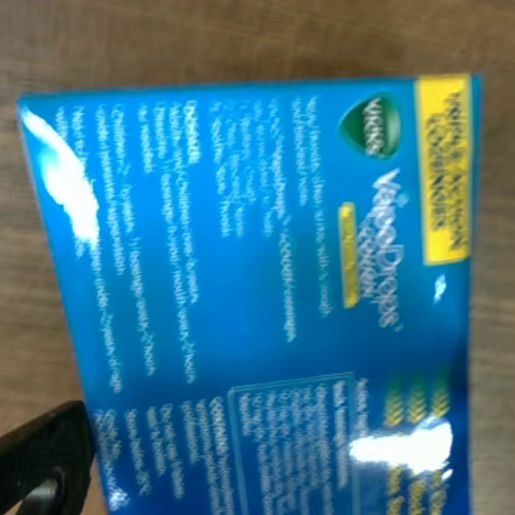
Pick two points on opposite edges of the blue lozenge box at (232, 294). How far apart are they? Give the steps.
Physical size ≈ 7.6 cm
Endpoints: (62, 294), (468, 294)
Size in pixels = 468 - 62 = 406 px
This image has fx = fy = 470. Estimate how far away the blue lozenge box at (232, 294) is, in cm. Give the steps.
Depth = focal length · physical size / size in pixels = 470 · 7.6 / 406 = 8.8 cm
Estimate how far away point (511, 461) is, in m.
0.146
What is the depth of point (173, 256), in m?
0.083
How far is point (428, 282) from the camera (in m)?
0.092
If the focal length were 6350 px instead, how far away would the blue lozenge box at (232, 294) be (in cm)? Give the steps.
Depth = focal length · physical size / size in pixels = 6350 · 7.6 / 406 = 118.9 cm
